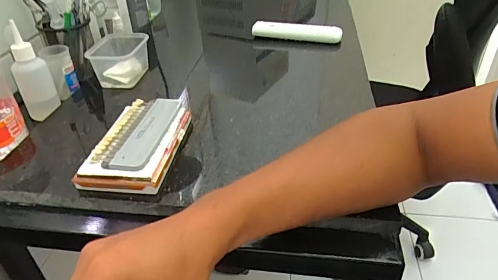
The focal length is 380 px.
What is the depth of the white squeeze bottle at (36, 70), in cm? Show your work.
Opposite edges: (8, 19), (49, 115)
True size ≈ 15.2 cm
Apparent size = √((49 - 8)² + (115 - 19)²) = 104 px
Distance from the camera = focal length × true size / apparent size = 380 × 15.2 / 104 = 55.5 cm
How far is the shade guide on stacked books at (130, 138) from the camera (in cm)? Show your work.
Opposite edges: (185, 88), (108, 192)
True size ≈ 16.2 cm
Apparent size = √((185 - 108)² + (192 - 88)²) = 129 px
Distance from the camera = focal length × true size / apparent size = 380 × 16.2 / 129 = 47.7 cm
